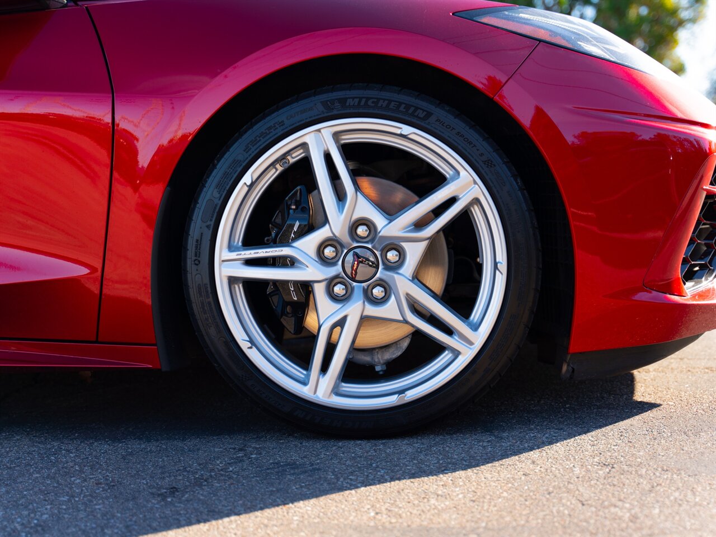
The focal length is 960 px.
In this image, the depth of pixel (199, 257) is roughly 1.757 m.
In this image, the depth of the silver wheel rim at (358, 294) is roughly 1.754 m.
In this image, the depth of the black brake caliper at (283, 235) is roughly 1.838 m.
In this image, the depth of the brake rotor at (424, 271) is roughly 1.865 m.
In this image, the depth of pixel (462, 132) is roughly 1.727 m.
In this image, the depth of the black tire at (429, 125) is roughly 1.728 m.
